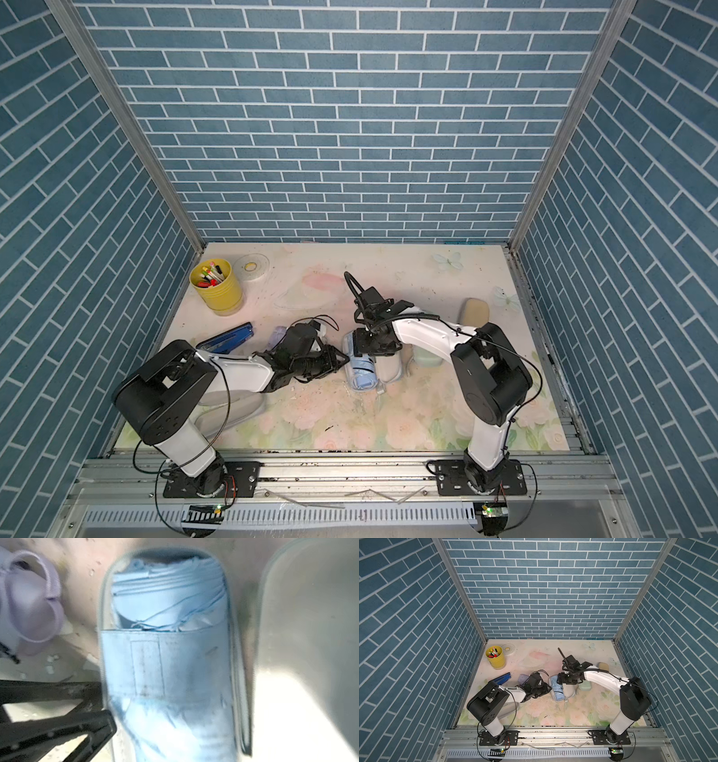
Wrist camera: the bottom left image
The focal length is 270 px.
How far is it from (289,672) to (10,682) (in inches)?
6.42

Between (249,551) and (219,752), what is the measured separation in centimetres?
9.6

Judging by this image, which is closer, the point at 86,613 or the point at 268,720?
the point at 268,720

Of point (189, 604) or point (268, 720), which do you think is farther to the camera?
point (268, 720)

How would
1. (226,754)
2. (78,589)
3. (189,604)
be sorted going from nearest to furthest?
(189,604), (226,754), (78,589)

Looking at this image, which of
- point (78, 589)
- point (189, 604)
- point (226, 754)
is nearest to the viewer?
point (189, 604)

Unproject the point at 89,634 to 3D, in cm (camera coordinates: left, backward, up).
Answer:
(6.1, -18.8, 1.1)

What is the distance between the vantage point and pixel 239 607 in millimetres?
143

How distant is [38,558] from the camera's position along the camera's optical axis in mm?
166

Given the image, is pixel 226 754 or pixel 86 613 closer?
pixel 226 754

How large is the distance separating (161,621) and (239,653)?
0.055 metres

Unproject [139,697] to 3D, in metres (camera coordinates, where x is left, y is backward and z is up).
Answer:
(0.018, -0.127, -0.020)

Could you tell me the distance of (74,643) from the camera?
195mm

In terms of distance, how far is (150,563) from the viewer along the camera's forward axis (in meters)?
0.114

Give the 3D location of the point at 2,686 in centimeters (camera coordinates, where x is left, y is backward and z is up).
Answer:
(10.3, -16.5, -1.9)

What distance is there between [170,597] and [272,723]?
0.091 meters

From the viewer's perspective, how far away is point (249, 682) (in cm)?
15.2

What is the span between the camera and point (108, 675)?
0.133 meters

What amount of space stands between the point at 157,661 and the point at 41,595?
10.0 cm

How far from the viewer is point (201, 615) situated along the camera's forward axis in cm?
11.3

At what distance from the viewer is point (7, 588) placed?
165 mm

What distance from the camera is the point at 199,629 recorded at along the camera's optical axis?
11.4cm
